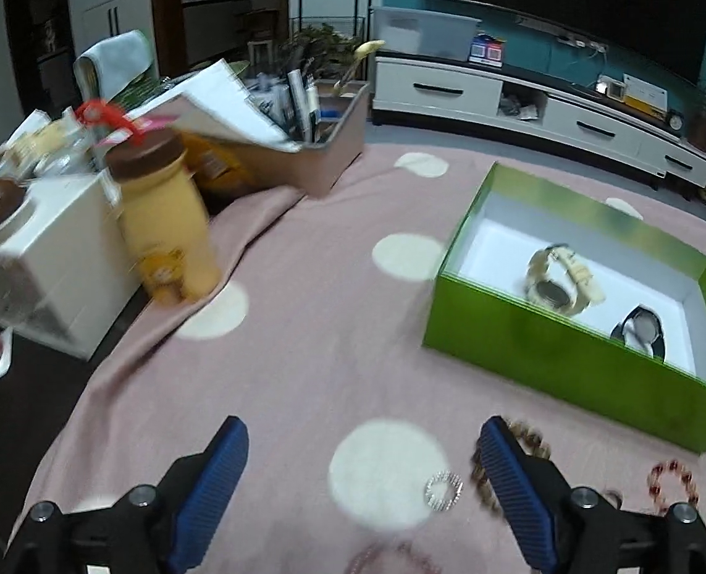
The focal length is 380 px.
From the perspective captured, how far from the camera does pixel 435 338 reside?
265 millimetres

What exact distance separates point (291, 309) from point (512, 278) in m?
0.203

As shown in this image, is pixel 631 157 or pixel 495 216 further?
pixel 631 157

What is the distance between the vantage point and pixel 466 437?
0.224 m

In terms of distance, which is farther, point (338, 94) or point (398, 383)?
point (338, 94)

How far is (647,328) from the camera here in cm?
26.6

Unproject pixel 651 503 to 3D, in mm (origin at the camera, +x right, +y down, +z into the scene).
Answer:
(214, 148, 173)

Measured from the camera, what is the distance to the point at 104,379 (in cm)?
21.9

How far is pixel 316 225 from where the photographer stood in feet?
1.270

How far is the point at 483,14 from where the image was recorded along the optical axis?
1.524m

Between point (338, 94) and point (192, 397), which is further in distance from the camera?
point (338, 94)

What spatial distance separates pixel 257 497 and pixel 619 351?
236mm

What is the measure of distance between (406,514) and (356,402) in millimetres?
82

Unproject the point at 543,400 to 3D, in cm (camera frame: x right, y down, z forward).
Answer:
(13.8, 8.0, 24.2)

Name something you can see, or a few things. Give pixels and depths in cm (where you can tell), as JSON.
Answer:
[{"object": "cream watch", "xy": [561, 288], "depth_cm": 29.7}, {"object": "pen holder tray", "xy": [301, 139], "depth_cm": 40.9}, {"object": "small sparkly ring", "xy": [445, 490]}, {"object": "black watch", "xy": [641, 328], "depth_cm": 27.4}, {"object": "red bead bracelet", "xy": [672, 485]}, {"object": "brown bead bracelet", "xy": [535, 442]}]

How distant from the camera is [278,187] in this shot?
0.405 meters

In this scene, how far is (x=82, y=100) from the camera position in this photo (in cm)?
32.7

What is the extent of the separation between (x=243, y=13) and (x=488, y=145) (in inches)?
111.65
